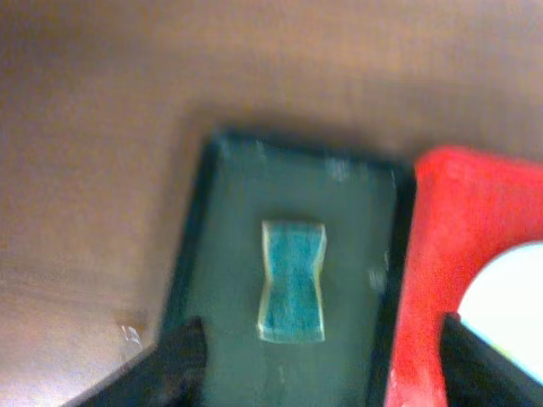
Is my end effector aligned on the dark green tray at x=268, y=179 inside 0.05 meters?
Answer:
No
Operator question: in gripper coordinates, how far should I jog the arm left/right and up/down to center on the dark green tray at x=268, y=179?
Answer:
It's 5.3 centimeters to the left and 5.9 centimeters down.
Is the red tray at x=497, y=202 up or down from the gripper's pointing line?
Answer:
To aim directly at the red tray at x=497, y=202, the end effector must shift, in its own frame, down.
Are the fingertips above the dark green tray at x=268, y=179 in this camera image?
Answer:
No.
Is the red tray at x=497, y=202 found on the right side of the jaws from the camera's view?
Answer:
Yes
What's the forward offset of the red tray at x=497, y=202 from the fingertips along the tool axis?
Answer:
About 25.8 centimeters.
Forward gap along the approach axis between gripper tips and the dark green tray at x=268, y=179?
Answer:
25.0 centimeters or so.
